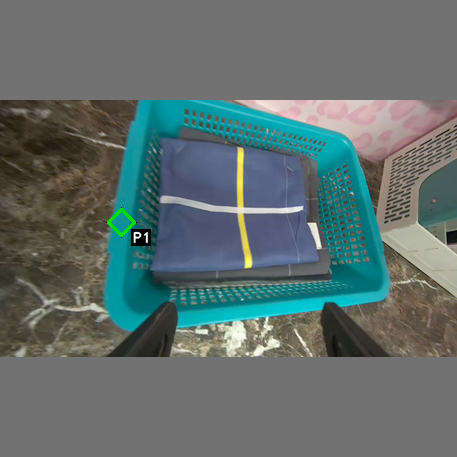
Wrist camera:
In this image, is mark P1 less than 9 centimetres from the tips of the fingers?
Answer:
No
